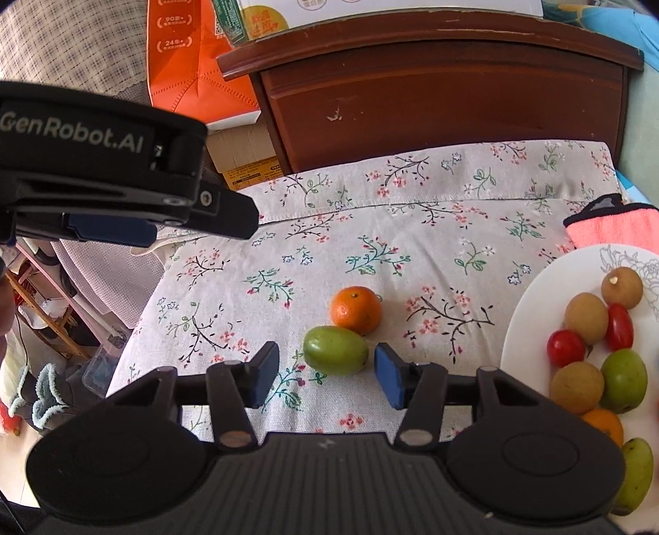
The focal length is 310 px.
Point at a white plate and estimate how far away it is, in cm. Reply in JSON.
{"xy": [577, 272], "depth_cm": 14.9}
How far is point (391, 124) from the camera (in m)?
0.279
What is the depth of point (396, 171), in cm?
27.0
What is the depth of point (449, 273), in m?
0.201
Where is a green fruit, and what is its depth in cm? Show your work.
Location: (333, 350)
Endpoints: (335, 326), (335, 374)
Apparent size = 374 - 326 = 48 px
Physical size ≈ 2.6 cm
Distance = focal length * physical size / apparent size = 310 * 2.6 / 48 = 16.8 cm
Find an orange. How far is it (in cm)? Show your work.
Location: (355, 309)
Endpoints: (332, 299), (380, 317)
Apparent size = sqrt((380 - 332)^2 + (317 - 299)^2) = 51 px
Physical size ≈ 3.1 cm
Distance = focal length * physical size / apparent size = 310 * 3.1 / 51 = 18.8 cm
